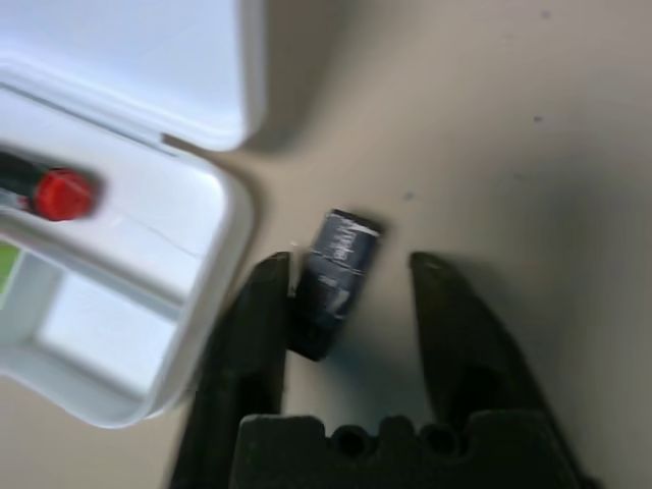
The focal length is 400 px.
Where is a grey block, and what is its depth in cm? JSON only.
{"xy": [336, 274], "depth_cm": 11.3}
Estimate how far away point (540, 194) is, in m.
0.115
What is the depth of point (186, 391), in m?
0.130
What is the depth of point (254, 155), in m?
0.134
